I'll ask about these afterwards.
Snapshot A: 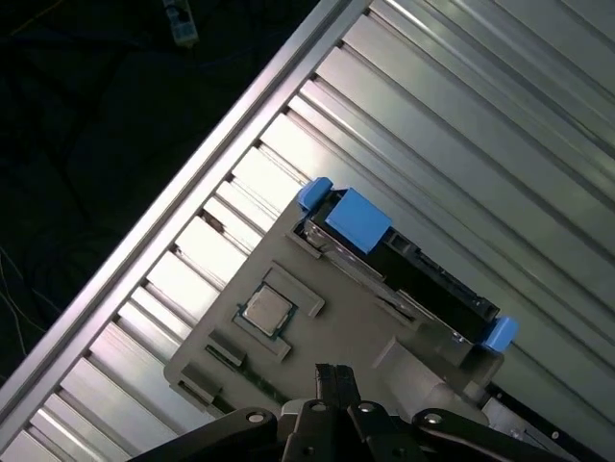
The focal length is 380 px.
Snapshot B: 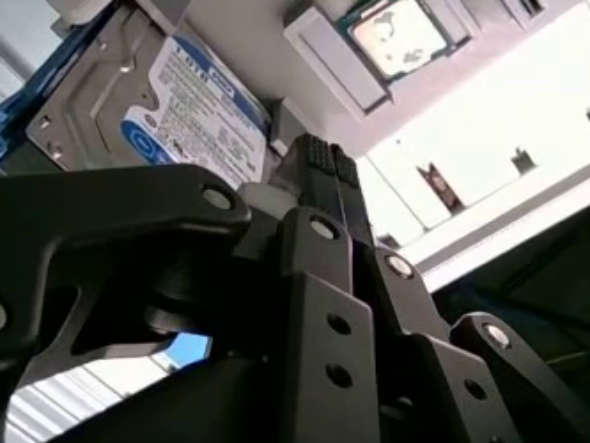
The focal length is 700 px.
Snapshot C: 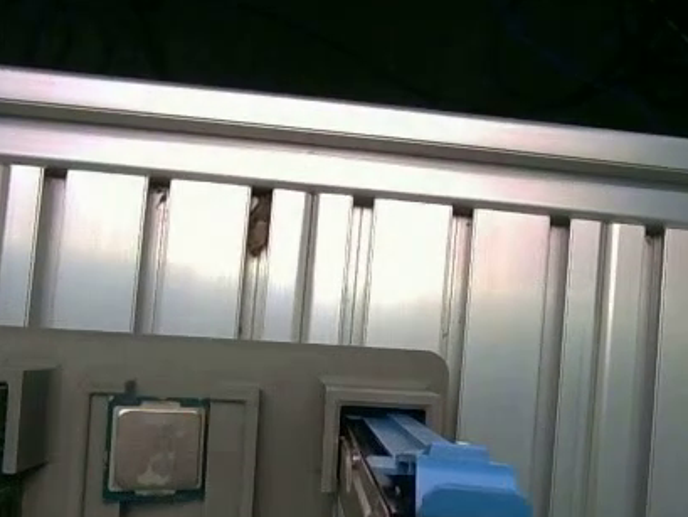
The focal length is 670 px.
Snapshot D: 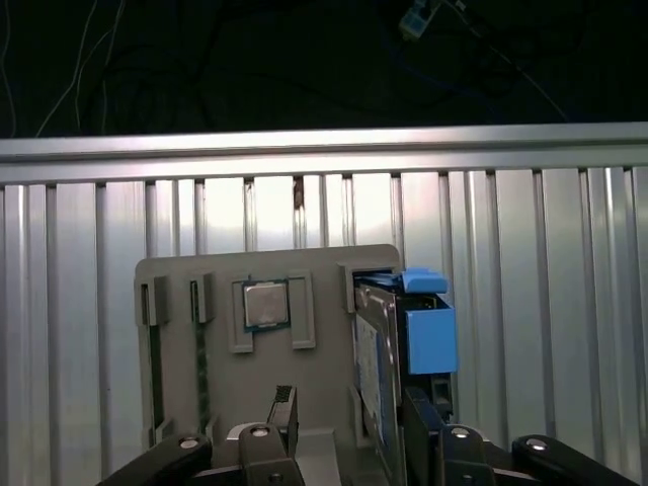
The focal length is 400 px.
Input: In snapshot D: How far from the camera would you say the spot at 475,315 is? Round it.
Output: Its depth is about 13 inches.
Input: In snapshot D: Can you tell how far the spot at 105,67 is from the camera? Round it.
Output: Approximately 44 inches.
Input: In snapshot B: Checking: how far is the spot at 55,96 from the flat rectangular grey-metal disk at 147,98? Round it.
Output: Best guess: 2 inches.
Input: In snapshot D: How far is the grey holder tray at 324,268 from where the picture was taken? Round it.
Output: The depth is 12 inches.
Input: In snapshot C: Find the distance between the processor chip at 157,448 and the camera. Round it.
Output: Close to 9 inches.
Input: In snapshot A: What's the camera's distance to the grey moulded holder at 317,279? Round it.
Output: Maybe 13 inches.
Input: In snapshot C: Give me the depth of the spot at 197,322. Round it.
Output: About 10 inches.
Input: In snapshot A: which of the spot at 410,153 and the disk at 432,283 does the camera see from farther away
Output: The spot at 410,153 is the more distant one.
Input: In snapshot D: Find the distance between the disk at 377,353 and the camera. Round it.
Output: Around 8 inches.
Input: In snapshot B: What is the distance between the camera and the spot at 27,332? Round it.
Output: Estimated at 3 inches.
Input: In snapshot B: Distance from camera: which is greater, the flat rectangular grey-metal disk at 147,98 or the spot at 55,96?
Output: That's the flat rectangular grey-metal disk at 147,98.
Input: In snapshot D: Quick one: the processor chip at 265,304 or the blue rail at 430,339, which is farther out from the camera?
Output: The processor chip is the farther one.
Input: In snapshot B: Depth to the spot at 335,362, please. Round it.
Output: Looks like 3 inches.
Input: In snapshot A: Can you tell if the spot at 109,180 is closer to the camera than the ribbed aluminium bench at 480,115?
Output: no
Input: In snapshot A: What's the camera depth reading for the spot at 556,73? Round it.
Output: About 14 inches from the camera.
